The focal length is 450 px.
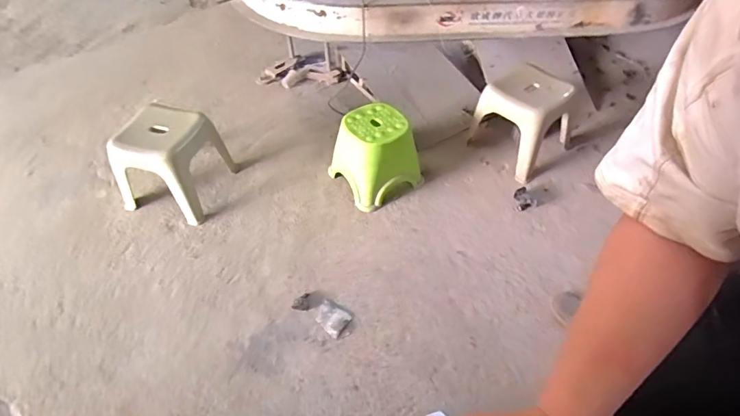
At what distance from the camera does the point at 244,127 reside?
6.768ft

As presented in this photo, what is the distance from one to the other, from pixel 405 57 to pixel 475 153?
21.71 inches

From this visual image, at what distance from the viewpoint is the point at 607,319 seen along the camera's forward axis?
16.52 inches

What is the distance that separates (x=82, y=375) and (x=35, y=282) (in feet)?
1.39

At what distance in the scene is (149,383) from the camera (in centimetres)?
131.7

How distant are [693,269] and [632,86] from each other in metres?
2.06

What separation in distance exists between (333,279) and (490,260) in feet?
1.83

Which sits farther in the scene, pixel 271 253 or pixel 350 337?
pixel 271 253

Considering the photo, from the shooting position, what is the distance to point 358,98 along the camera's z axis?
2140 mm

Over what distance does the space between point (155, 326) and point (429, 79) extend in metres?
1.54

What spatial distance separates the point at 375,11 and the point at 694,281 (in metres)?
1.42

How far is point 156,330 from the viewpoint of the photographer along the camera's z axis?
140.2 cm

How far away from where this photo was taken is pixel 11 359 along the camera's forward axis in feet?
4.28

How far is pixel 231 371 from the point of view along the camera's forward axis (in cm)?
133.7

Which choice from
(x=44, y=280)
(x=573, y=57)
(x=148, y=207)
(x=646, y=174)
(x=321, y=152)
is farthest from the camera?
(x=573, y=57)

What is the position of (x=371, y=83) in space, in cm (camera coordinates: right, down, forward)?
(0.8, -55.9, 202.4)

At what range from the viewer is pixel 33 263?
158.4 cm

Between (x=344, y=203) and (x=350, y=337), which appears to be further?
(x=344, y=203)

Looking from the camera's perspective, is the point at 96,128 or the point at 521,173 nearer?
the point at 521,173

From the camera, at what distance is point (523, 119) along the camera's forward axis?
1693 mm

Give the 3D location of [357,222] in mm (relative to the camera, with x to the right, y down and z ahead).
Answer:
(-48, 53, 1708)

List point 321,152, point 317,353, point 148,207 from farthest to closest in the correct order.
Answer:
point 321,152 > point 148,207 > point 317,353

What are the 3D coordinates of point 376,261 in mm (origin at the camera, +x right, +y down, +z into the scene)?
(23, 186, 1587)
